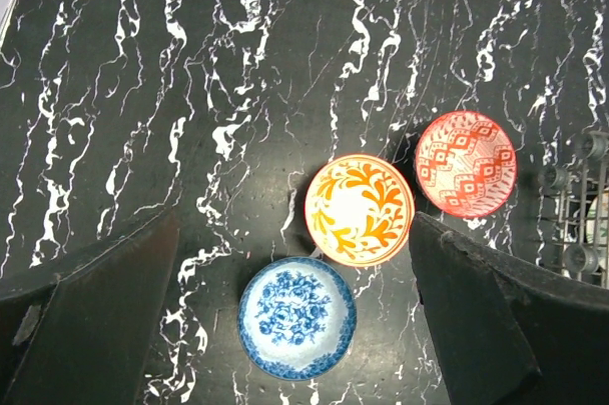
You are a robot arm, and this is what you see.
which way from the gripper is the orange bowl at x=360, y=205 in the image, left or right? right
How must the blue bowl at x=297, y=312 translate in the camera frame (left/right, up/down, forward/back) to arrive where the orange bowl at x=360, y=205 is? right 7.0 cm, up 11.5 cm and forward 1.9 cm
